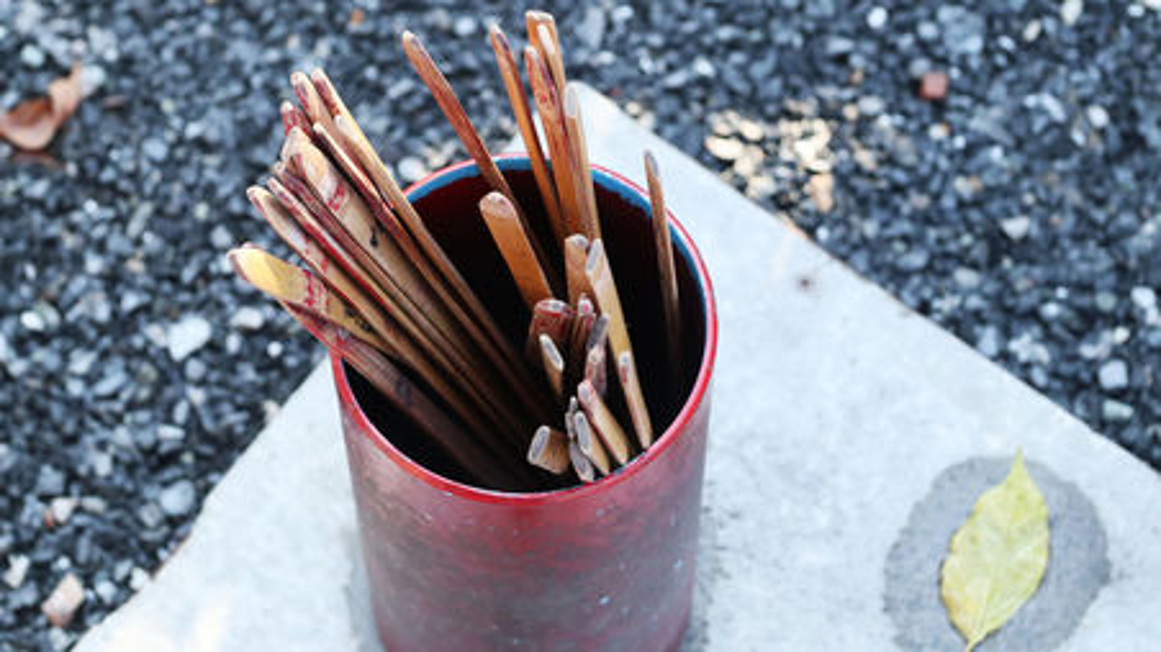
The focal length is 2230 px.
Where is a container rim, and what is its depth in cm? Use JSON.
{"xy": [579, 489], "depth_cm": 62.7}
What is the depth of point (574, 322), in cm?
59.4
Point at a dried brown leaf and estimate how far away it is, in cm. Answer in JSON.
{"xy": [42, 114], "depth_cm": 100.8}
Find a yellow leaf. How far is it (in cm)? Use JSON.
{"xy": [997, 555], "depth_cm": 81.7}
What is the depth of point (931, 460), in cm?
83.9
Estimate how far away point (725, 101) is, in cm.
100.2
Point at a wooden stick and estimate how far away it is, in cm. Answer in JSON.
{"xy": [448, 273], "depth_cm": 63.9}
